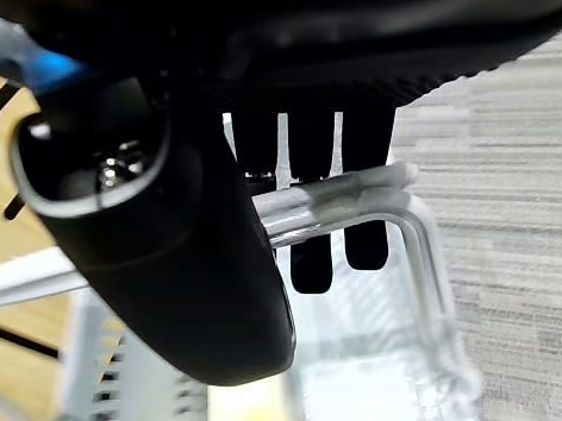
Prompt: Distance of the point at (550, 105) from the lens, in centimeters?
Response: 79.2 cm

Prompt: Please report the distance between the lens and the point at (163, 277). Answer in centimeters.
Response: 6.0 cm

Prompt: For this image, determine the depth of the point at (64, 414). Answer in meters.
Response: 0.227 m

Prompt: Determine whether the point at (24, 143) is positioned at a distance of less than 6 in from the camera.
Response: yep

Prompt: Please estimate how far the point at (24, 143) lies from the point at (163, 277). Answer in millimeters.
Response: 32 mm

